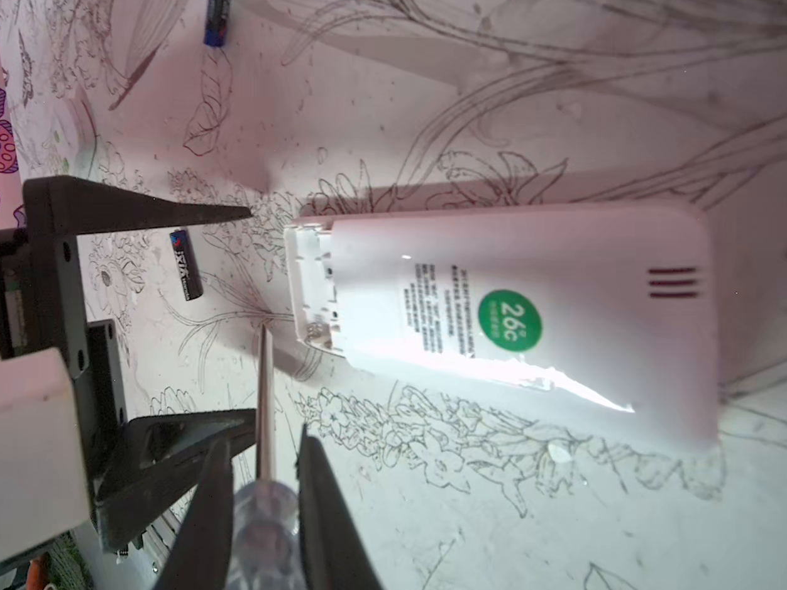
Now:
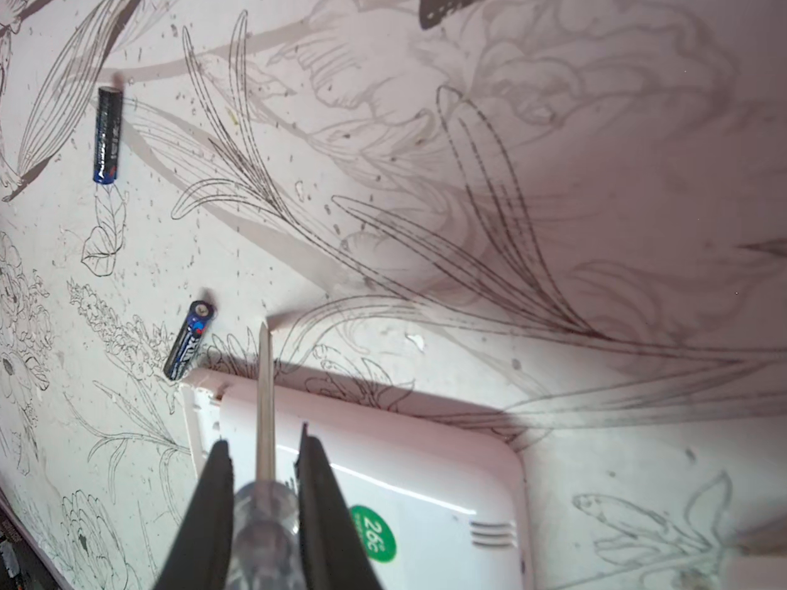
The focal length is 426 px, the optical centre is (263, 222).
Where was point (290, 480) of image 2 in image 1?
[410, 286]
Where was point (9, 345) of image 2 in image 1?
[107, 256]
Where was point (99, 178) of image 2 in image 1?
[210, 40]
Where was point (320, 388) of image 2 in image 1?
[443, 203]
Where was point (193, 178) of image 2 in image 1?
[309, 12]
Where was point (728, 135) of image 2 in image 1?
out of view
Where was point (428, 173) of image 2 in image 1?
out of view
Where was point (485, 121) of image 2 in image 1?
out of view
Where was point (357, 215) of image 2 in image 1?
out of view
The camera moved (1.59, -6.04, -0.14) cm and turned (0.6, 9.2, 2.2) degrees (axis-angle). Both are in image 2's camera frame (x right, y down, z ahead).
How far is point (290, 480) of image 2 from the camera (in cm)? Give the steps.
In image 1: (410, 286)
Lens distortion: small, but non-square pixels can throw off triangulation
Depth ≈ 14.0 cm
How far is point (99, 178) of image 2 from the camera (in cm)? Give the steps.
In image 1: (210, 40)
Lens distortion: small, but non-square pixels can throw off triangulation
Depth ≈ 20.4 cm
